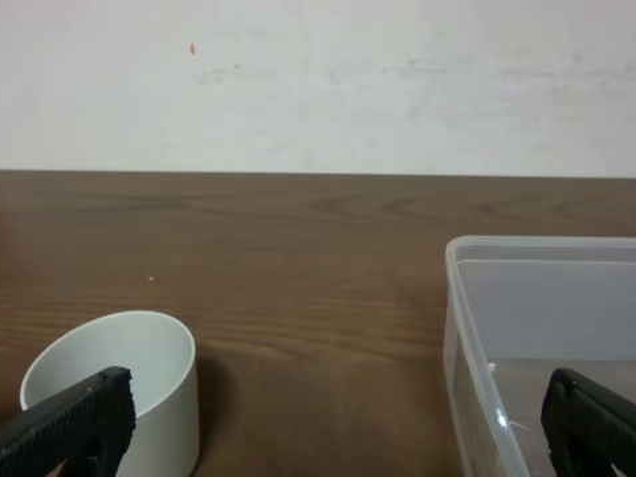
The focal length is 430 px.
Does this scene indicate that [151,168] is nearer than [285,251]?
No

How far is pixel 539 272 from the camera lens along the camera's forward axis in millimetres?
277

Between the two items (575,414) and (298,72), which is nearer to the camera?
(575,414)

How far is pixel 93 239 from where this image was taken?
0.477 metres

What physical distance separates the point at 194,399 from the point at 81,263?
0.273 m

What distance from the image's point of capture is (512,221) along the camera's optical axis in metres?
0.490

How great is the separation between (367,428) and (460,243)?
134 mm

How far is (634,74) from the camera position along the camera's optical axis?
0.504 m

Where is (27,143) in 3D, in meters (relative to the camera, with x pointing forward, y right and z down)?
(0.618, -0.410, -0.134)

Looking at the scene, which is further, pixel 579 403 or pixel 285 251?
pixel 285 251

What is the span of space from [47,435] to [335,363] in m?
0.262

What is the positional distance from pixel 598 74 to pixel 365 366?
0.463 meters

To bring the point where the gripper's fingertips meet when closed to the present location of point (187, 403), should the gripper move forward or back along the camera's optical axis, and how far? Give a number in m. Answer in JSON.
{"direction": "forward", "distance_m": 0.128}

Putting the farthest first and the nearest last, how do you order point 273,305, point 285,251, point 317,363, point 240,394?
point 285,251, point 273,305, point 317,363, point 240,394

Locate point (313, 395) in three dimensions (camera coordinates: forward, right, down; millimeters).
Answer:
(295, -3, 108)

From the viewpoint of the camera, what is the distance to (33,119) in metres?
0.599

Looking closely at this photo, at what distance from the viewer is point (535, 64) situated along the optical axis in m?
0.506

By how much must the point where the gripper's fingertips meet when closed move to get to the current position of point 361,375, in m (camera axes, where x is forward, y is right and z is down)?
(0.213, 0.029, 0.064)

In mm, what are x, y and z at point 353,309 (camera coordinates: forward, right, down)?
(369, 30, 61)

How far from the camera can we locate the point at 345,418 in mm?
279

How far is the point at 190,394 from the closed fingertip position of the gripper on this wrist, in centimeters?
15.2

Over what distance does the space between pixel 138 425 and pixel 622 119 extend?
24.57 inches

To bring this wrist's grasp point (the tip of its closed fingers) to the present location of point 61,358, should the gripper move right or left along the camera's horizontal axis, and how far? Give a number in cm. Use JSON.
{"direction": "left", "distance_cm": 13.5}

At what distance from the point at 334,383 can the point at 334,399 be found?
0.045 feet

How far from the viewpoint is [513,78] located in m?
0.515

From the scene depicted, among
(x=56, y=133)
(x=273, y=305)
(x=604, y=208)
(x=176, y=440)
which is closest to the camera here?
(x=176, y=440)

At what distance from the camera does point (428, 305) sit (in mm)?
372
